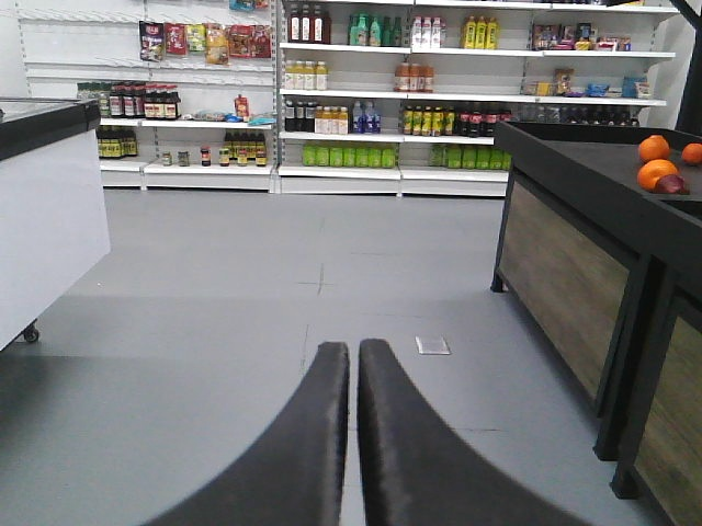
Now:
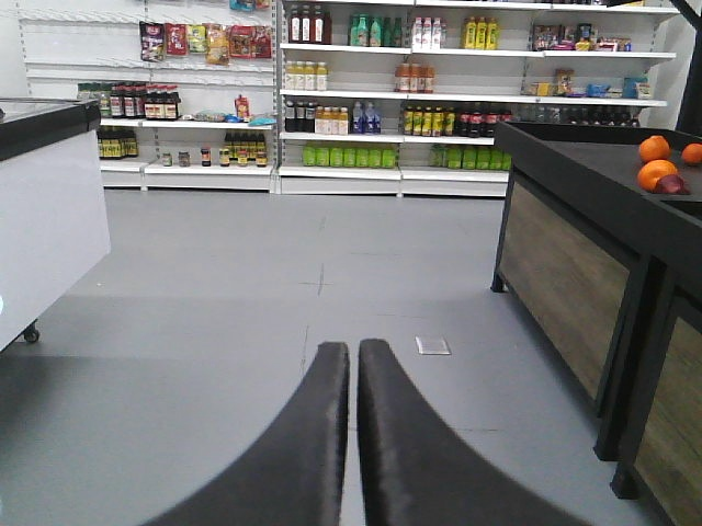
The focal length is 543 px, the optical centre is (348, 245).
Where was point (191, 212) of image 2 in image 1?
[191, 211]
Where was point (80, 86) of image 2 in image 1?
[80, 85]
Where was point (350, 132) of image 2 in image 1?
[350, 131]
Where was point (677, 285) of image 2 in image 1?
[677, 285]
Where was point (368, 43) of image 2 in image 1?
[367, 42]
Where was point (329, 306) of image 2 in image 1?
[329, 306]
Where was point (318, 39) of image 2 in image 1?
[318, 39]
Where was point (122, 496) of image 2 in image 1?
[121, 496]
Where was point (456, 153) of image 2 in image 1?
[456, 153]
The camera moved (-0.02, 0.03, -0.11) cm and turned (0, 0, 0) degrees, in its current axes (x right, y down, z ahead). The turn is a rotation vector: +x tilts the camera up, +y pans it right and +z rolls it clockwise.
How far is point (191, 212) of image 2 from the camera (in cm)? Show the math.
Match in image 1: (191, 211)
Lens distortion: small
Corrected for the turn = (191, 211) rotated by (0, 0, 0) degrees = (191, 211)
Shift in y = 211 − 212 = -1 px, too small to triangulate
Depth by eye ≈ 354.7 cm
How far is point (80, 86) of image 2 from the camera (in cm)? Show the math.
Match in image 1: (80, 85)
Lens distortion: small
Corrected for the turn = (80, 85) rotated by (0, 0, 0) degrees = (80, 85)
Shift in y = 85 − 86 = -1 px, too small to triangulate
Depth by eye ≈ 405.1 cm
